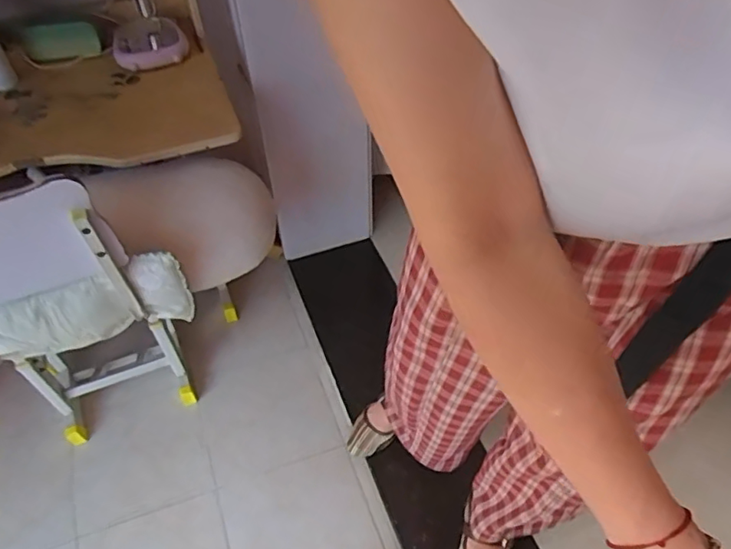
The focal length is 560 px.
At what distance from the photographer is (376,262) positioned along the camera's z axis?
5.279 feet

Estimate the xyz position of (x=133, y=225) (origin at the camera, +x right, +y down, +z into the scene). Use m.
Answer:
(-0.374, -0.075, 0.904)

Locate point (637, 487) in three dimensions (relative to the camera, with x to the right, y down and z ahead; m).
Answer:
(0.156, 0.122, 0.310)

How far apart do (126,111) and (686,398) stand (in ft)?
3.455

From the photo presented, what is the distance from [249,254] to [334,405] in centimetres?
41.6

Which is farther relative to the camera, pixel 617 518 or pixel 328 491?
pixel 328 491

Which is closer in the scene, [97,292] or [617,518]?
[617,518]

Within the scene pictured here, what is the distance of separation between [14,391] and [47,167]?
2.048 ft

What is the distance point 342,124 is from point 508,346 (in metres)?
1.202

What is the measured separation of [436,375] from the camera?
0.736 m

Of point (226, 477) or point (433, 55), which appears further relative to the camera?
point (226, 477)

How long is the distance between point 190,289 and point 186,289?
0.103 ft

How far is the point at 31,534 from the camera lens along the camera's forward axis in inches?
43.55

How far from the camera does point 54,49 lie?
119.7cm

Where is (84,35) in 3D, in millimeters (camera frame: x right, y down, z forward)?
(-586, -490, 1215)

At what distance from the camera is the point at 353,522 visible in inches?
44.04

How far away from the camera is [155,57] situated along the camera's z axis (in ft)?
3.933

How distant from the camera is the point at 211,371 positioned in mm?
1367

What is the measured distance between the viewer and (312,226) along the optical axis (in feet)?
4.830

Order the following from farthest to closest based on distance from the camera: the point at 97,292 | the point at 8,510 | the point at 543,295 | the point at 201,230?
the point at 8,510 > the point at 201,230 > the point at 97,292 > the point at 543,295

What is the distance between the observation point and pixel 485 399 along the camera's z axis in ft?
2.349

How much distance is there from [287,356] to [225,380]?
165mm

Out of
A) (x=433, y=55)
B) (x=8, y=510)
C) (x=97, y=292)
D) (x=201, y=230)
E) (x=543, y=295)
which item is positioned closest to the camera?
(x=433, y=55)
